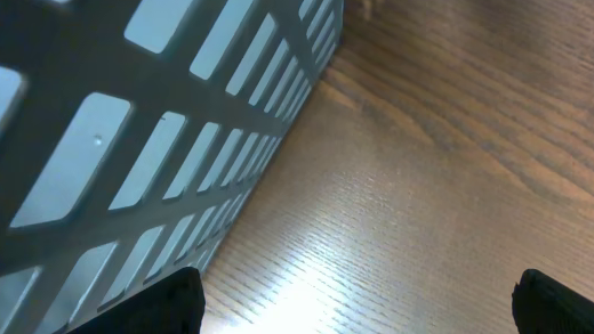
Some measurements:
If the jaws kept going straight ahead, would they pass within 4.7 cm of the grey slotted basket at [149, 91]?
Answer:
No.
